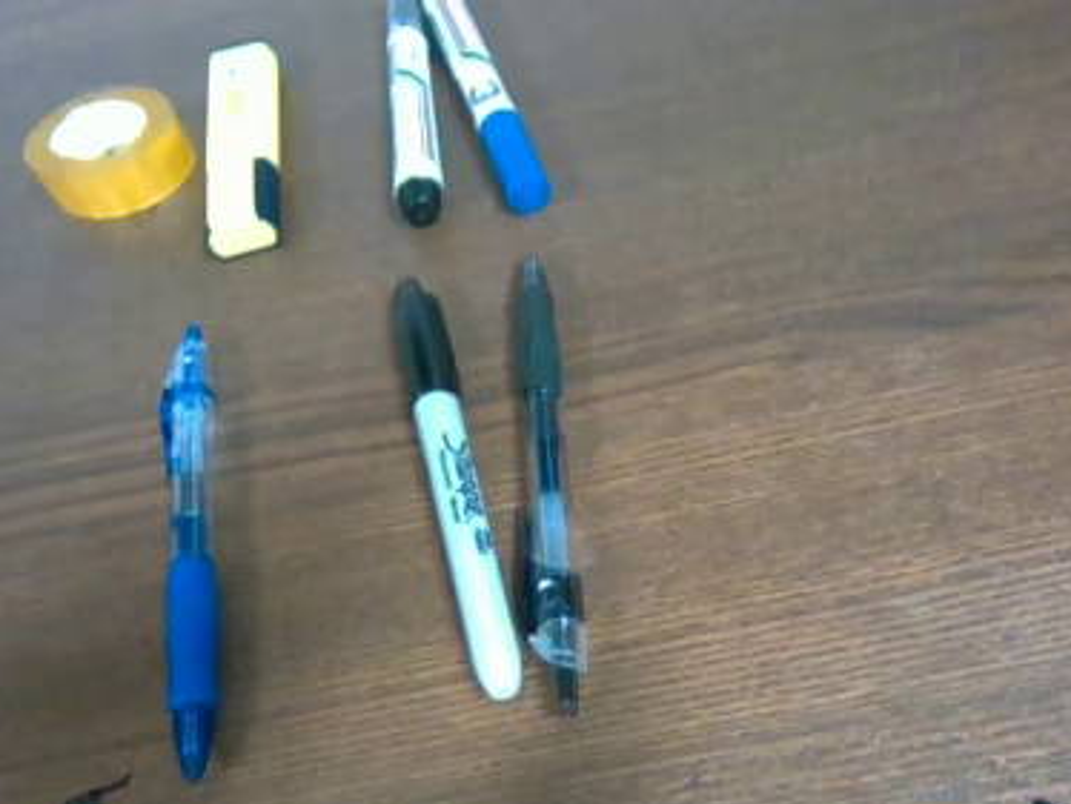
**Does the tape roll seen at (113, 155) measure wider than 21 millimetres across?
(A) Yes (B) No**
A

